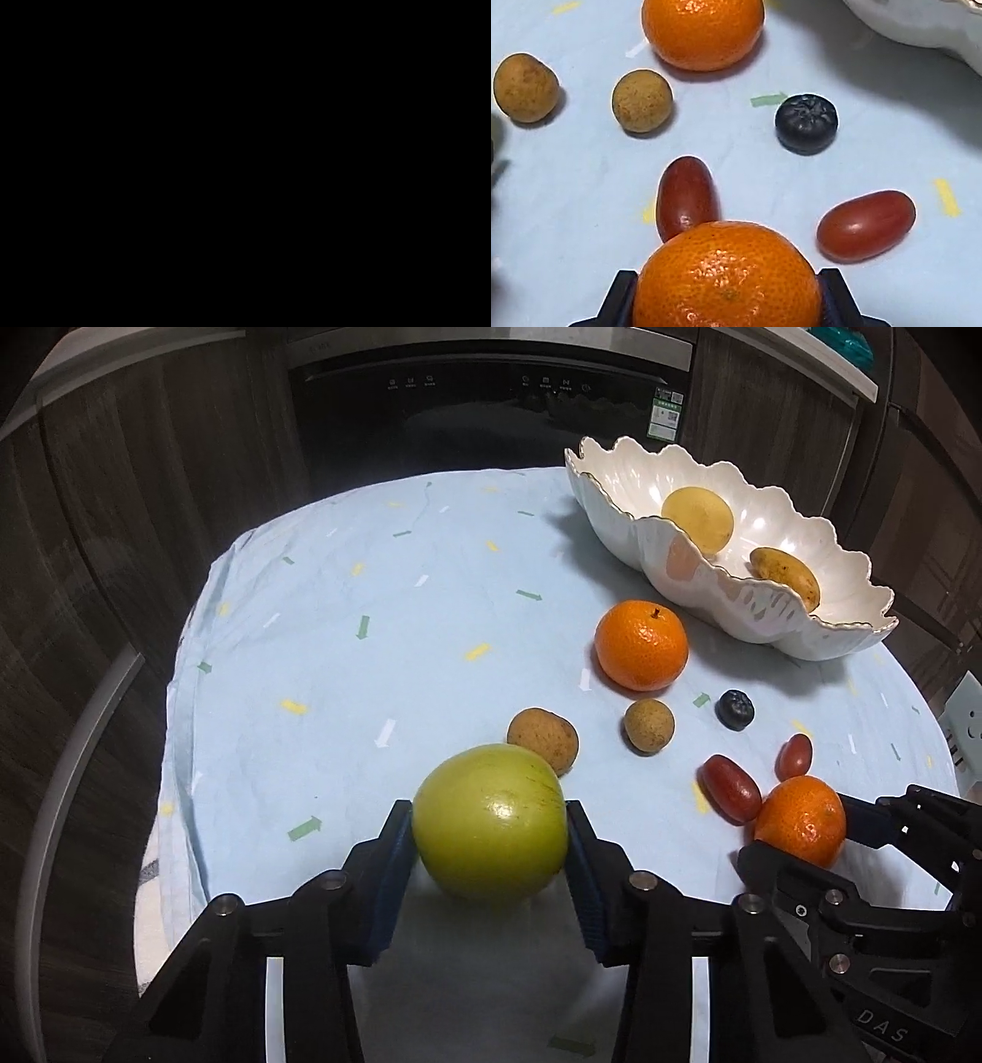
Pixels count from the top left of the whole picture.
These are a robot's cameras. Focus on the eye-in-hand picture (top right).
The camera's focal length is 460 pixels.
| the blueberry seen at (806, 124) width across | 21 mm |
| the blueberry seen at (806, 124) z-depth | 147 mm |
